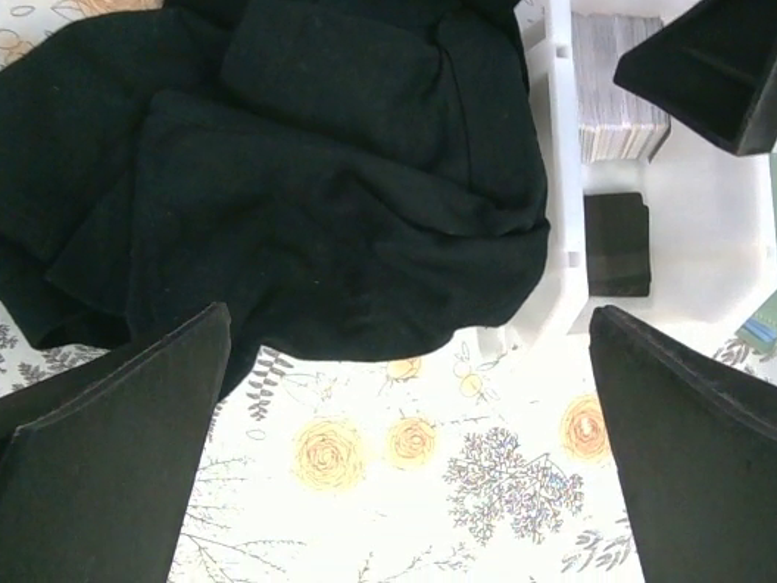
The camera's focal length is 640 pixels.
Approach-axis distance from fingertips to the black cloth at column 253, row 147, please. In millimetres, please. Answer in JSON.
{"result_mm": 96}

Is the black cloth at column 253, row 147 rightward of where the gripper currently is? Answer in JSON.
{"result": false}

